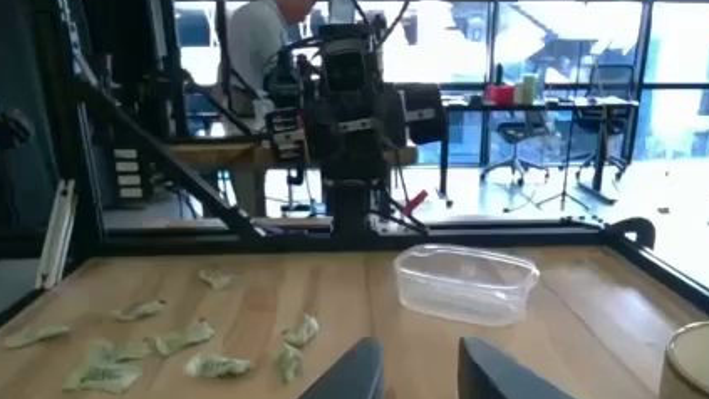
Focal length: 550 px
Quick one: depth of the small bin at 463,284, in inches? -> about 21.6 in
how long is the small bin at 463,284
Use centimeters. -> about 13.5 cm
